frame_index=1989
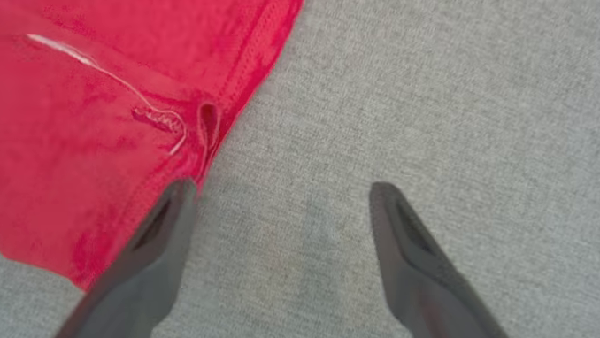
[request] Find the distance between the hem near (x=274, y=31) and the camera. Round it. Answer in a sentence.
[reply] The hem near (x=274, y=31) sits 0.17 meters from the camera.
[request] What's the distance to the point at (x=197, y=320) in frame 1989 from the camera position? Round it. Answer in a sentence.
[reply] From the lens, the point at (x=197, y=320) in frame 1989 is about 0.17 meters away.
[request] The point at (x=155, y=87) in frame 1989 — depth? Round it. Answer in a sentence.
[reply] The point at (x=155, y=87) in frame 1989 appears at a camera distance of 0.16 meters.
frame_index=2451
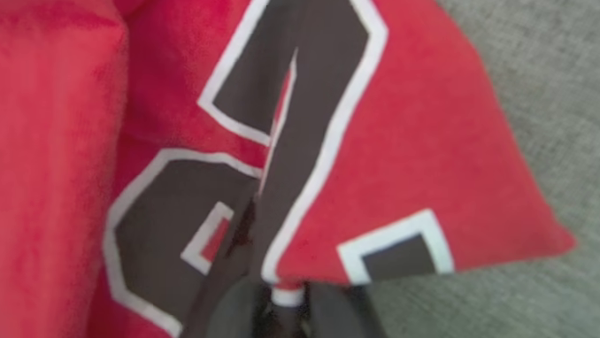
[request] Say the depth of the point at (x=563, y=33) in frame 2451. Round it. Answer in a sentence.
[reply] The depth of the point at (x=563, y=33) in frame 2451 is 0.08 meters.
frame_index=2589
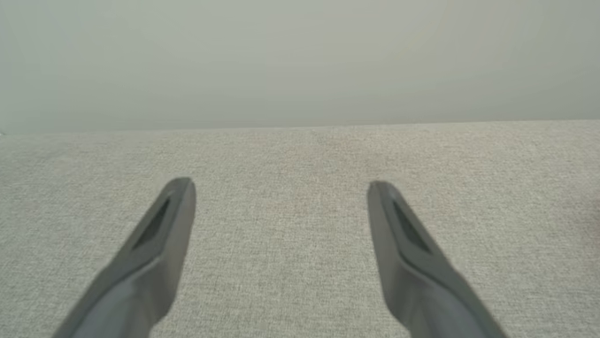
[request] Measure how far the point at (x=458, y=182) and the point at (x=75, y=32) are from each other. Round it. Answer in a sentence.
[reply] In the real scene, the point at (x=458, y=182) and the point at (x=75, y=32) are separated by 0.52 meters, point to point.
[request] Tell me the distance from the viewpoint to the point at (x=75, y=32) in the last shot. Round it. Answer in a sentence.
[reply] Relative to the camera, the point at (x=75, y=32) in the last shot sits at a depth of 0.57 meters.
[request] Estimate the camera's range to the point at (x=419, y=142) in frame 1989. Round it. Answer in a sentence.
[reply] Along the camera's viewing axis, the point at (x=419, y=142) in frame 1989 is 0.18 meters out.
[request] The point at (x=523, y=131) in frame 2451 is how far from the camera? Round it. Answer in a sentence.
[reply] The scene depth at the point at (x=523, y=131) in frame 2451 is 0.08 meters.
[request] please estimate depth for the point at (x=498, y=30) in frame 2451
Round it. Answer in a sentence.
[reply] The camera is separated from the point at (x=498, y=30) in frame 2451 by 0.08 meters.
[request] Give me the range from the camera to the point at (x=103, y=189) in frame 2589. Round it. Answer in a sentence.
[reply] The distance between the lens and the point at (x=103, y=189) in frame 2589 is 0.36 meters.
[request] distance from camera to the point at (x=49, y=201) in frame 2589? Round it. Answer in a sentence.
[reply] Seen from the camera, the point at (x=49, y=201) in frame 2589 lies at a depth of 0.35 meters.
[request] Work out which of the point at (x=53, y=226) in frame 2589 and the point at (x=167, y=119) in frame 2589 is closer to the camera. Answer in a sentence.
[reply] In the depth comparison of the point at (x=53, y=226) in frame 2589 and the point at (x=167, y=119) in frame 2589, the closer one is the point at (x=53, y=226) in frame 2589.
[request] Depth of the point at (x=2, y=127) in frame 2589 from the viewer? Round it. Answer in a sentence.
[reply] The distance from the camera to the point at (x=2, y=127) in frame 2589 is 0.65 meters.
